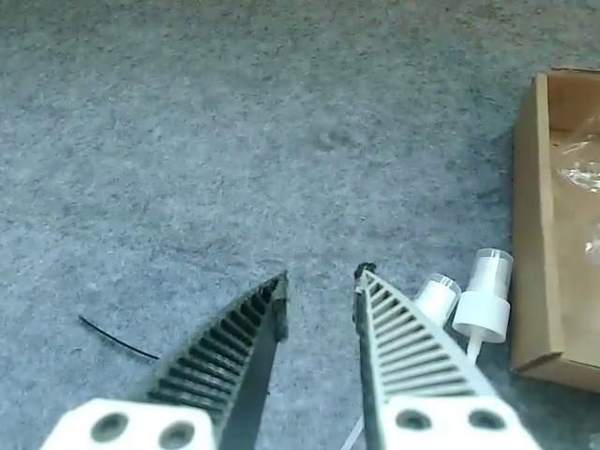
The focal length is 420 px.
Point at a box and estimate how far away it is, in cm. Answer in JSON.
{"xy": [535, 234], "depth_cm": 18.9}
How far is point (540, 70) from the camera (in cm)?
27.9
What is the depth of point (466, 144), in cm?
25.6
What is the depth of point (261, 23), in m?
0.33
